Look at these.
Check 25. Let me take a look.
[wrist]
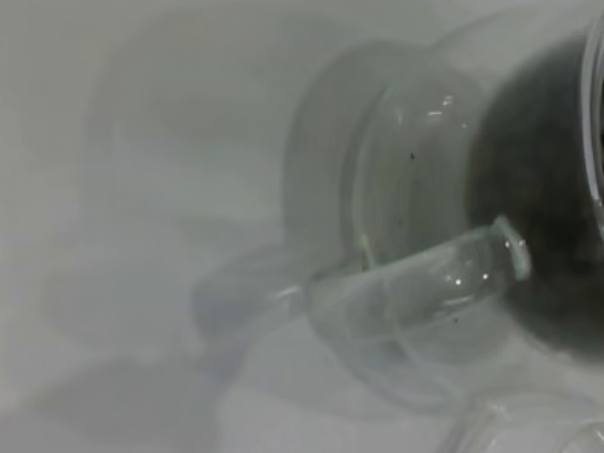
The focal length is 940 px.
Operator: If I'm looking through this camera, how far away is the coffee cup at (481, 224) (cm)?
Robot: 21.0
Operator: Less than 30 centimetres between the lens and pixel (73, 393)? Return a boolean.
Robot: True
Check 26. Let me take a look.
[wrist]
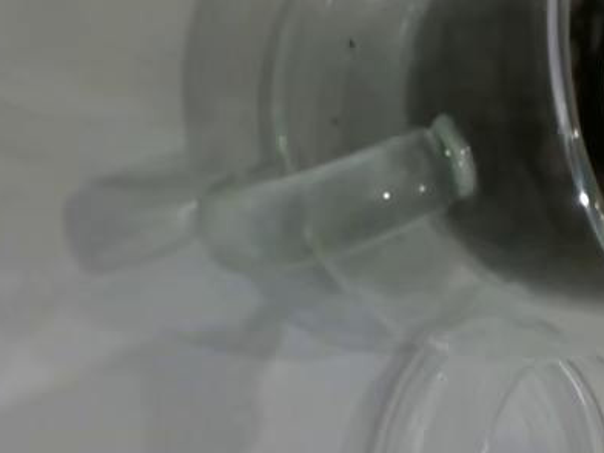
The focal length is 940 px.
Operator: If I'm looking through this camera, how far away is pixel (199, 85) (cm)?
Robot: 19.3
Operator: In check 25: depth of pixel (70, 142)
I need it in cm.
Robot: 19.8
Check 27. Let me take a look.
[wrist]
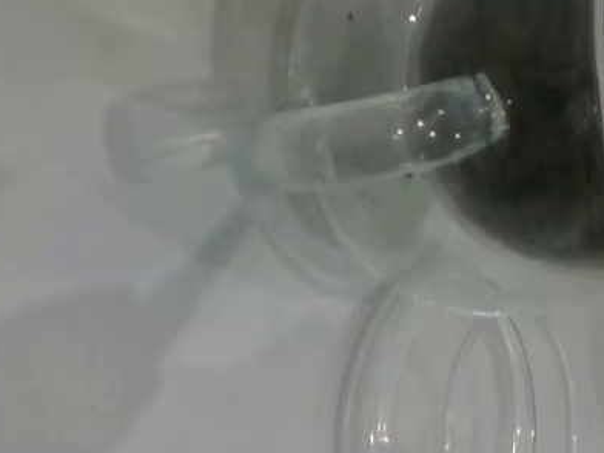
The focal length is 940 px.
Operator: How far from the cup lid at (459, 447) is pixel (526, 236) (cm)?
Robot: 9.1
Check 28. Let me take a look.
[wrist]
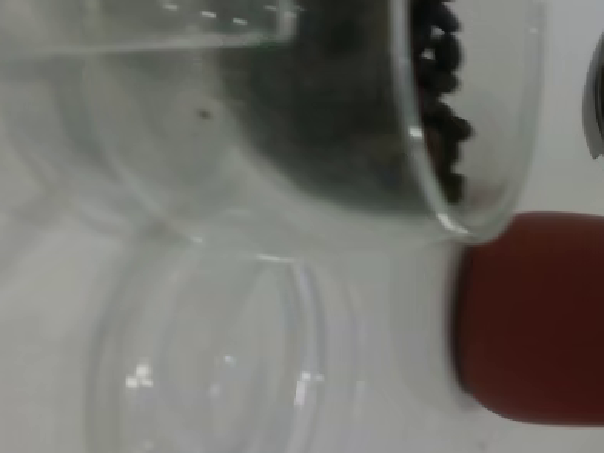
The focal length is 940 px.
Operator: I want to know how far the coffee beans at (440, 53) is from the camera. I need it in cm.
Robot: 20.6
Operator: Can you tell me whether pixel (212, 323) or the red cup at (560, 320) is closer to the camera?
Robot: pixel (212, 323)
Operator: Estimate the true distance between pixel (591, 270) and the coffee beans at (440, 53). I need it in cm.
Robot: 18.2
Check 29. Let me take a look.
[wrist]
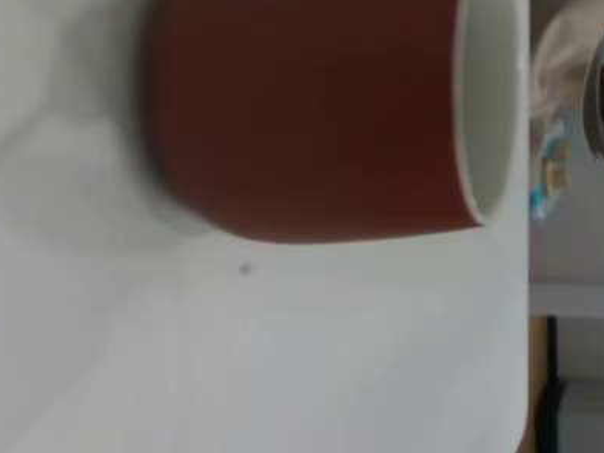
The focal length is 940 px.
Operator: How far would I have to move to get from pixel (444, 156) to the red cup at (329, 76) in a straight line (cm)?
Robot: 3.4
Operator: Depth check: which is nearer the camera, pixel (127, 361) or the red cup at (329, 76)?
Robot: red cup at (329, 76)
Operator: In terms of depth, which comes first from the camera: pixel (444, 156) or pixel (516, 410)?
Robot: pixel (444, 156)
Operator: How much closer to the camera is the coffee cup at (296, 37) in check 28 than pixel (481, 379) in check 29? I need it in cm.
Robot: 47.1
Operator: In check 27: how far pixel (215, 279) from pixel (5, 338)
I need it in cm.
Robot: 4.8
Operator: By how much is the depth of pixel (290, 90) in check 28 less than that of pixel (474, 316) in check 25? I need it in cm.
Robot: 7.4
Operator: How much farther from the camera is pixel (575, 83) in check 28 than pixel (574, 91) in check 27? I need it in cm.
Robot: 42.1
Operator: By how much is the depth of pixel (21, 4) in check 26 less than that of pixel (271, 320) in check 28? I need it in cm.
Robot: 9.8
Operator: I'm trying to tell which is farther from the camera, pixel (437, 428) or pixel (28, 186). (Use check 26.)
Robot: pixel (437, 428)
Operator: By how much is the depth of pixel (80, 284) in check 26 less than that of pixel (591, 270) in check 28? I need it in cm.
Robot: 18.7
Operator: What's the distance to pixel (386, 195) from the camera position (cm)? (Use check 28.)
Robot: 18.7
